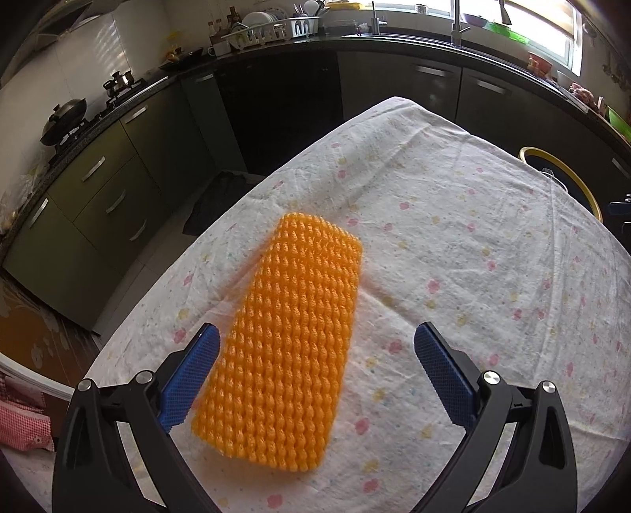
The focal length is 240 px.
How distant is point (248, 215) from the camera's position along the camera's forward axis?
16.9 cm

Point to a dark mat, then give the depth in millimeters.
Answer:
(221, 197), 1343 millimeters

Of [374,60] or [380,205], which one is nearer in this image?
[380,205]

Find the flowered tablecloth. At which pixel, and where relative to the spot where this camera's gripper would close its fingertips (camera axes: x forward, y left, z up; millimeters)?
[453,245], offset (30, -105, 46)

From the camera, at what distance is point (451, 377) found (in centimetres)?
7.1

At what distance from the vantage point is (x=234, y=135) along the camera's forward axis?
1.100m

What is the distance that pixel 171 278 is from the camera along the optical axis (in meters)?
0.154

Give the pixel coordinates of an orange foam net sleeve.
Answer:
(284, 339)

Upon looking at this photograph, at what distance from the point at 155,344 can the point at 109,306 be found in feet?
4.339

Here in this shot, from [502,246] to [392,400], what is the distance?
14.7cm

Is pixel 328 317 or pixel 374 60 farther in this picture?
pixel 374 60

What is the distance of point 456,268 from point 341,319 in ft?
0.309

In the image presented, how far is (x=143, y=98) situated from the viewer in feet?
2.458

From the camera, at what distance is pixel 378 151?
21.3 cm

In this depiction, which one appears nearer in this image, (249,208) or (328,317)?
(328,317)

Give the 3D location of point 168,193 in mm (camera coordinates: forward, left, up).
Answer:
(1137, 801, 372)

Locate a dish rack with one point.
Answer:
(272, 28)

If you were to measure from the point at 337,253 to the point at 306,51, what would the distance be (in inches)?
33.29

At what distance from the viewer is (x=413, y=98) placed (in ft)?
1.970

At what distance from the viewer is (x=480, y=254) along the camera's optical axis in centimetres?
15.3

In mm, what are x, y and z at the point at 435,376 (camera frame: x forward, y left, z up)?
(82, -50, -48)
